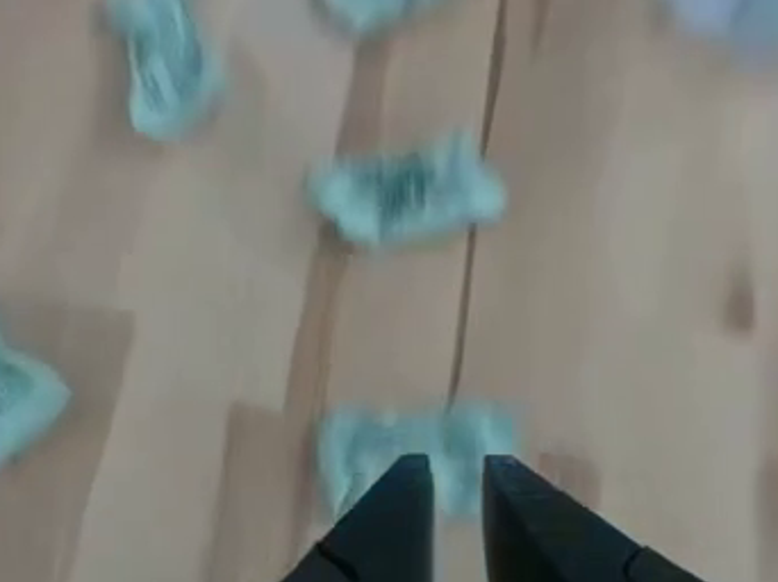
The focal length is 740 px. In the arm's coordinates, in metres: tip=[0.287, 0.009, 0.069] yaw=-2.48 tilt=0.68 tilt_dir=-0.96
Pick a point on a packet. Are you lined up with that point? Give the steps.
Packet: pixel (365, 455)
Going straight down, the gripper lands at: (431, 545)
Error right in the picture ≈ -0.018 m
Error up in the picture ≈ 0.023 m
Picture right, in the arm's axes = (cos(yaw), sin(yaw)) = (cos(-2.48), sin(-2.48)) = (-0.789, -0.614)
Picture up, in the arm's axes = (-sin(yaw), cos(yaw)) = (0.614, -0.789)
Move = error right · picture right + error up · picture up = -0.018 · (-0.789, -0.614) + 0.023 · (0.614, -0.789) = (0.028, -0.007) m
Goal = tip + move = (0.287, 0.009) + (0.028, -0.007) = (0.315, 0.002) m
Length of the move = √(0.028² + (-0.007)²) = 0.029 m
Lined up (within 0.02 m)? 0.029 ≥ 0.02, so no
